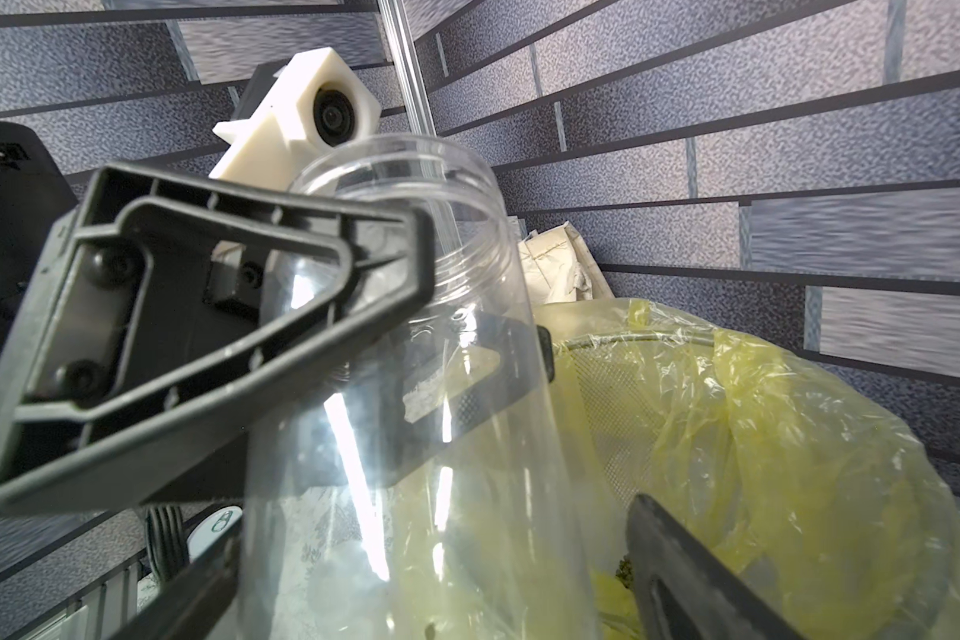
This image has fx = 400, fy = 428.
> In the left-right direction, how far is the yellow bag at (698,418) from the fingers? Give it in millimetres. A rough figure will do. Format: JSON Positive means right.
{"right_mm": 185}
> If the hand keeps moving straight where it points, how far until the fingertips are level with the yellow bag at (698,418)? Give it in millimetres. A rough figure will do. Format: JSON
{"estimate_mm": 167}
